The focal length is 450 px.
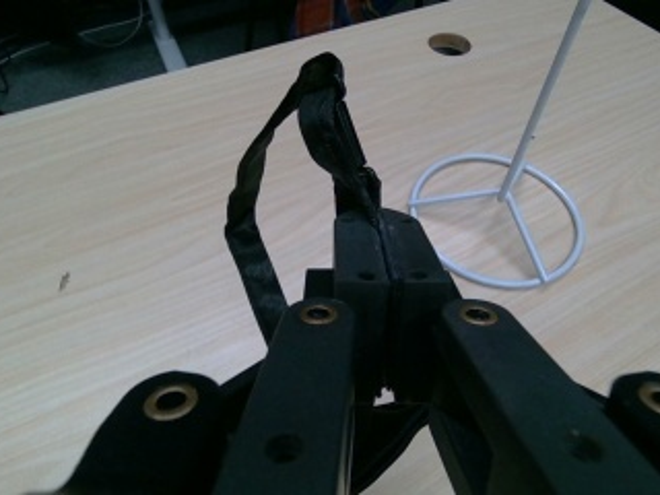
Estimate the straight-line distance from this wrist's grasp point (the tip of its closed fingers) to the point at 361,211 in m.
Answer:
0.019

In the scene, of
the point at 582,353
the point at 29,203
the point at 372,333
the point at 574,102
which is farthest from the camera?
the point at 574,102

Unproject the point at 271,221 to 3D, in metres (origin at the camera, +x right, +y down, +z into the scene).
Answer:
(-0.046, -0.020, 0.357)

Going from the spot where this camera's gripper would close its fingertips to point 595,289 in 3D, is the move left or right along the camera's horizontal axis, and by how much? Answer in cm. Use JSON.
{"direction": "right", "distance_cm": 18.1}

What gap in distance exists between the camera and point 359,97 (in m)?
0.451

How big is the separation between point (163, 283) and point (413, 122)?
26.9 centimetres

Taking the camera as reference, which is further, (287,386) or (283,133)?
(283,133)

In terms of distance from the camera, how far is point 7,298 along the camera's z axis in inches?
12.40

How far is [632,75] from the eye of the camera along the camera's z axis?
1.584 feet

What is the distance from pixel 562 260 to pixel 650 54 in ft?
1.157

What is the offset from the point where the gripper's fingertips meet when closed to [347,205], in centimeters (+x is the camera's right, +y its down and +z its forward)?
(-0.8, -1.4, 1.9)

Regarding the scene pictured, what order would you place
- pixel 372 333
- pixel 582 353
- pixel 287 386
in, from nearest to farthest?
pixel 287 386, pixel 372 333, pixel 582 353

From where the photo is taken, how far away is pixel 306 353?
0.221 ft

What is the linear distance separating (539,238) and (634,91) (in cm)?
25.3

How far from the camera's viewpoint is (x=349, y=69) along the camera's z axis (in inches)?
18.98

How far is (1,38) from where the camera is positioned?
5.478ft

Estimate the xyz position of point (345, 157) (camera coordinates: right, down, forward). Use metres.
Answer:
(0.004, -0.024, 0.121)

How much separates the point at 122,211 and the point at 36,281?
0.260 ft

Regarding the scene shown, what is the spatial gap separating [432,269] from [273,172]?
0.315 metres

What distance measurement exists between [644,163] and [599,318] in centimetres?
18.5

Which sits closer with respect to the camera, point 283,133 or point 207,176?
point 207,176

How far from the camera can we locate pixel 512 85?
0.467 meters

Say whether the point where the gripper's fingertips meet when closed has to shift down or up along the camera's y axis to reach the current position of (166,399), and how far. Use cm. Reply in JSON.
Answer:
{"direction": "down", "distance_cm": 1.9}

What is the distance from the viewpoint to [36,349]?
0.961 feet

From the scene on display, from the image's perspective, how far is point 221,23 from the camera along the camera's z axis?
1804 mm

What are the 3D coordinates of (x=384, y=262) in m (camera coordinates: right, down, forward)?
(0.012, 0.003, 0.094)
